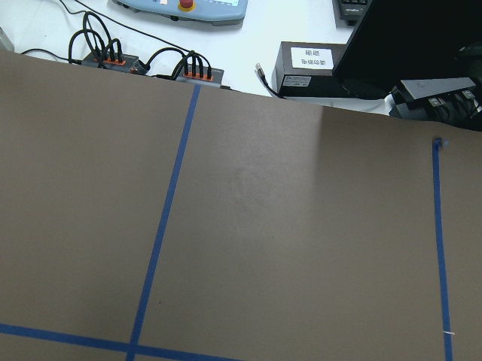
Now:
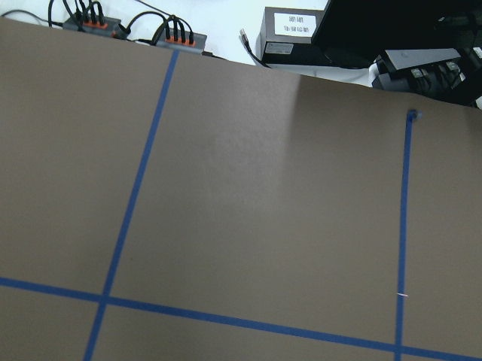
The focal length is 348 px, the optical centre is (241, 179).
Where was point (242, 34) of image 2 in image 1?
[258, 68]
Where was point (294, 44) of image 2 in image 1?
[311, 77]
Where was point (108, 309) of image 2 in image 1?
[138, 359]
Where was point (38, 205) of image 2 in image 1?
[59, 246]
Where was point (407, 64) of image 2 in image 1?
[424, 93]
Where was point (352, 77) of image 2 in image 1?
[370, 107]
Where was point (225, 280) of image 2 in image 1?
[260, 322]
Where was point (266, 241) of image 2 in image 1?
[300, 279]
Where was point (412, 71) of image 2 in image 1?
[429, 100]
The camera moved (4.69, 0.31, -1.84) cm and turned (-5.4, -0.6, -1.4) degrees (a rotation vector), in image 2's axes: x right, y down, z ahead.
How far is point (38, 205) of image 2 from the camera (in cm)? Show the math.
Same point in image 1: (59, 246)
Lens distortion: small
With the camera's turn undone = (59, 246) rotated by (5.4, 0.6, 1.4) degrees = (65, 208)
Shift in x = 65 - 38 = 27 px
Pixels from centre = 65 - 241 = -176 px
Depth = (focal length × move right - pixels from centre × move ahead) / shift = (348 × 4.69 - (-176) × (-1.84)) / 27 = (1632.12 - 323.84) / 27 = 1308.28 / 27 = 48.5 cm
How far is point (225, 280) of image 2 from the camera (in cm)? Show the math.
Same point in image 1: (260, 322)
Lens distortion: small
With the camera's turn undone = (260, 322) rotated by (5.4, 0.6, 1.4) degrees = (260, 286)
Shift in x = 260 - 225 = 35 px
Pixels from centre = 260 - 241 = 19 px
Depth = (focal length × move right - pixels from centre × move ahead) / shift = (348 × 4.69 - 19 × (-1.84)) / 35 = (1632.12 - (-34.96)) / 35 = 1667.08 / 35 = 47.6 cm
